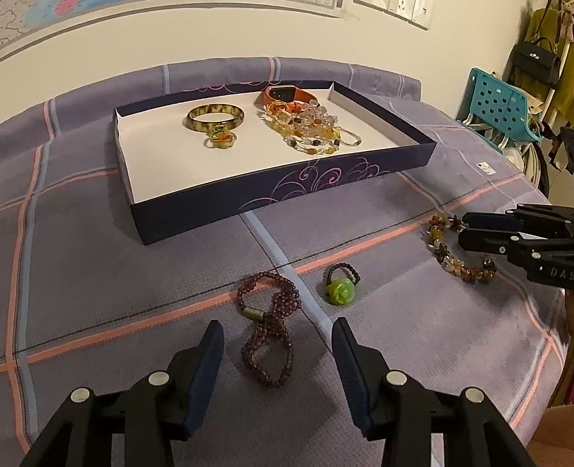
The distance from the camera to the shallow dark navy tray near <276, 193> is 18.5 centimeters.
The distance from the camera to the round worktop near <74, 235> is 14.5 centimeters.
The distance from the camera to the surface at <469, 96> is 71.5 centimeters.
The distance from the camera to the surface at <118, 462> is 6.7 centimeters.
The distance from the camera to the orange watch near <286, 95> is 32.6 centimeters.
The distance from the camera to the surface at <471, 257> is 18.7 centimeters.
